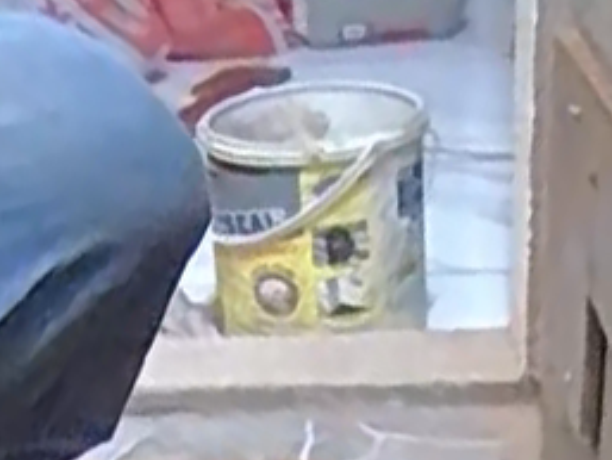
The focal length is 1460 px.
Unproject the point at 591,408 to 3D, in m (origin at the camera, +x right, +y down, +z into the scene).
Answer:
(0.149, 0.093, 0.761)

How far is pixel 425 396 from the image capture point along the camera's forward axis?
1033mm

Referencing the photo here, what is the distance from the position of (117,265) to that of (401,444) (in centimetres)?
50.2

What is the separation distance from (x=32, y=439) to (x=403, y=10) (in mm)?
2039

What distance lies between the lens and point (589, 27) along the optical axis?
2.533ft

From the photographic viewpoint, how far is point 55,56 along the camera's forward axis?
0.535 meters

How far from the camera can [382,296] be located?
3.839ft

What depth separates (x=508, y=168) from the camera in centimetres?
161.4

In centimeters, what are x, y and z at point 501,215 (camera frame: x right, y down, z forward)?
(20.7, -1.5, 155.1)

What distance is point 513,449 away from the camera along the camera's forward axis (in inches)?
38.13

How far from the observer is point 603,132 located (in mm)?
709

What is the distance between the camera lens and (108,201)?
0.508m

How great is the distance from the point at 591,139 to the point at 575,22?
0.095 m

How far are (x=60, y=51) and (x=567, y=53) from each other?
0.374m

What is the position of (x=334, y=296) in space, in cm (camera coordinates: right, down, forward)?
(2.2, 5.2, 112.9)

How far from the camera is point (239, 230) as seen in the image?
113.0 cm

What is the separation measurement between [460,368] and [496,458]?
0.103 meters

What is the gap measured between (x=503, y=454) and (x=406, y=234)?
24.9 centimetres
